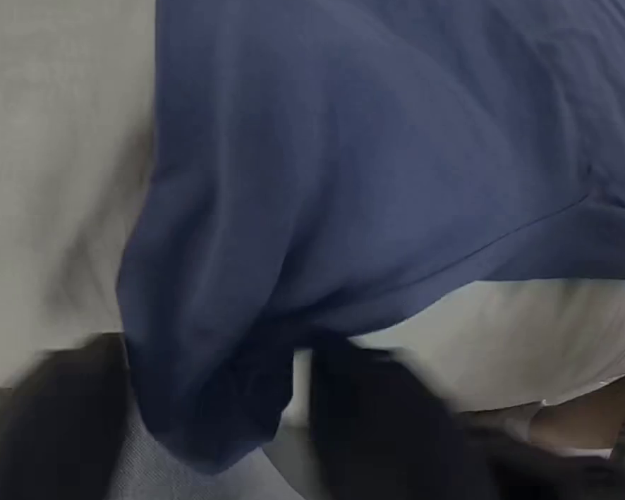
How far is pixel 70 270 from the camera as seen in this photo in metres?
0.118

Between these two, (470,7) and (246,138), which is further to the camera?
(470,7)

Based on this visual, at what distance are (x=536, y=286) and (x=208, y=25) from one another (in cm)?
18.8

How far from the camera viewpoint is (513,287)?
183 mm

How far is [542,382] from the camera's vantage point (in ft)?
0.626

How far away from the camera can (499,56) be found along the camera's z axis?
176 mm

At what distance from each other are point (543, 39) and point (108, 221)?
248 mm

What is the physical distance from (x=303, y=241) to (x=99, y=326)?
7.3 cm

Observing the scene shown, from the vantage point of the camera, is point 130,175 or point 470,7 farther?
point 470,7

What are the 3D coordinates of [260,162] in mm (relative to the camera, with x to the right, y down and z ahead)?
(-15, -25, 115)

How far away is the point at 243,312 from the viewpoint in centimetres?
10.8

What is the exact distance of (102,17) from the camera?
0.431 ft

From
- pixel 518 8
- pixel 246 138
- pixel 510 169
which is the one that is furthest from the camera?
pixel 518 8

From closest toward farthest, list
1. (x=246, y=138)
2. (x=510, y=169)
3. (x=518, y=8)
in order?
1. (x=246, y=138)
2. (x=510, y=169)
3. (x=518, y=8)

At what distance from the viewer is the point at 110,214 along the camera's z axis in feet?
0.407

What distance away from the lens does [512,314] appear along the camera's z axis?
0.183m

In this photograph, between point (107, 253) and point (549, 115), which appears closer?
point (107, 253)

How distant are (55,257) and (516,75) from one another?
22.2cm

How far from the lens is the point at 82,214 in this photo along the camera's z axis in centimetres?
12.1

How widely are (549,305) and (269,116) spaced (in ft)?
0.553

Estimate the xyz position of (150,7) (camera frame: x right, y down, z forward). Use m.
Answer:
(-0.066, -0.103, 0.138)

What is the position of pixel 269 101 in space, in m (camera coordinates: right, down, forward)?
(-0.012, -0.046, 0.118)
